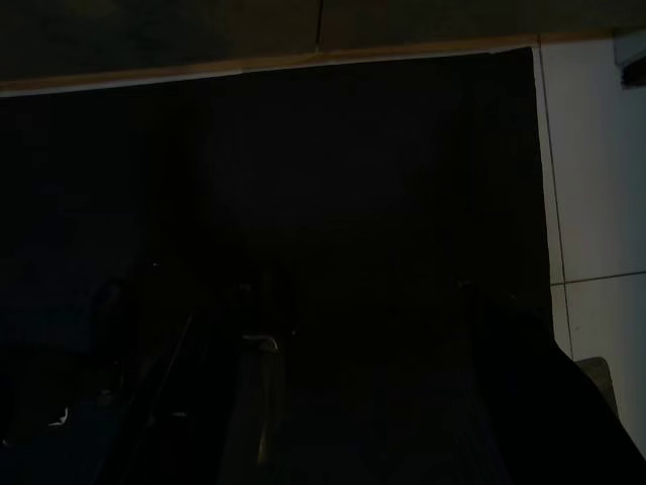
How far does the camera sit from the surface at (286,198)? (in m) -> about 0.647 meters
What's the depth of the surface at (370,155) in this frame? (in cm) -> about 65.2 centimeters
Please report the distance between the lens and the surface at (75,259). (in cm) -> about 63.3 centimeters
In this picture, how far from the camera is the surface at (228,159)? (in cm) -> about 64.5 centimeters
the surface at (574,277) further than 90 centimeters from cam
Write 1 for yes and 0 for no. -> 0
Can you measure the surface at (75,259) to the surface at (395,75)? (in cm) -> about 58.2 centimeters
